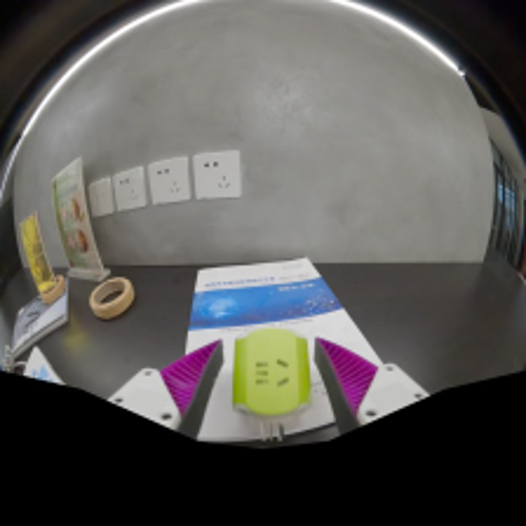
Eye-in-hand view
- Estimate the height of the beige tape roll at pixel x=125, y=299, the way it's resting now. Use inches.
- 1.1 inches.
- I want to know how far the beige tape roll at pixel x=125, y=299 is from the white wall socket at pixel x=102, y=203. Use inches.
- 10.3 inches.
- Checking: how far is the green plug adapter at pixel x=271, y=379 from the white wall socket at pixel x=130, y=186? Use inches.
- 17.3 inches.
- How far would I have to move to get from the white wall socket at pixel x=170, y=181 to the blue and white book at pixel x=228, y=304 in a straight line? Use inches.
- 10.3 inches.
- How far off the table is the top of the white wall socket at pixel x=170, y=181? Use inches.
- 8.7 inches.
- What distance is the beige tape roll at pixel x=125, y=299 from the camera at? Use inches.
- 11.7 inches.
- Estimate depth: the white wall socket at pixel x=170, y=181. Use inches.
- 13.8 inches.
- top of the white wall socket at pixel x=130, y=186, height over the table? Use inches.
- 8.8 inches.
